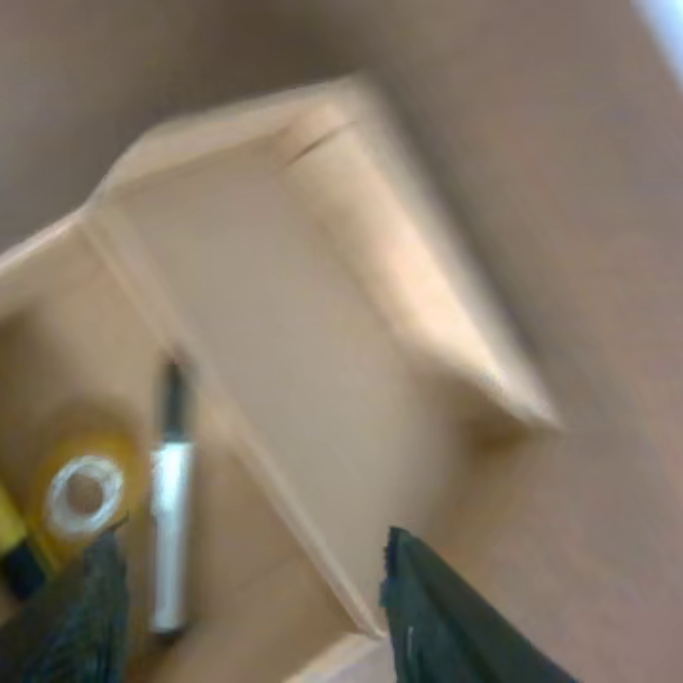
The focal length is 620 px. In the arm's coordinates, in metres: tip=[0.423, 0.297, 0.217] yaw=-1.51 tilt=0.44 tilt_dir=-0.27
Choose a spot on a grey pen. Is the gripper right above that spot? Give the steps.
Grey pen: pixel (175, 452)
Spot straight below the gripper: (194, 401)
Gap right in the picture ≈ -0.011 m
Gap up in the picture ≈ -0.024 m
Picture right, in the arm's axes = (cos(yaw), sin(yaw)) = (cos(-1.51), sin(-1.51)) = (0.061, -0.998)
Picture up, in the arm's axes = (-sin(yaw), cos(yaw)) = (0.998, 0.061)
Move = gap right × picture right + gap up × picture up = -0.011 × (0.061, -0.998) + (-0.024) × (0.998, 0.061) = (-0.025, 0.010) m
Target = tip + move = (0.423, 0.297) + (-0.025, 0.010) = (0.398, 0.307) m
Length of the move = √((-0.025)² + 0.010²) = 0.027 m
Lined up (within 0.02 m)? 0.027 ≥ 0.02, so no
